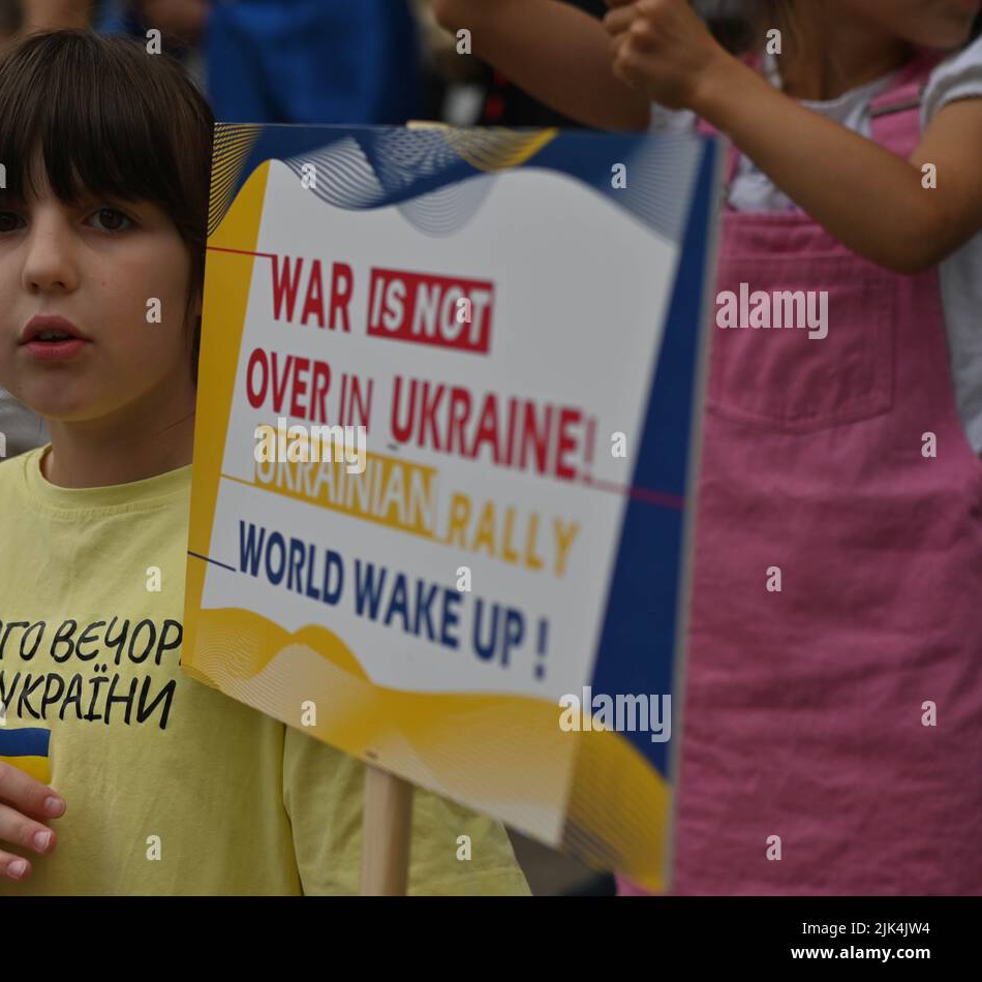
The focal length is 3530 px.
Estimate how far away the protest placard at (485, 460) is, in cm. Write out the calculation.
Endpoints: (647, 138), (647, 892)
True size ≈ 30.9 cm
Apparent size = 892 − 138 = 754 px
Depth = focal length × true size ÷ apparent size = 3530 × 30.9 ÷ 754 = 144.7 cm
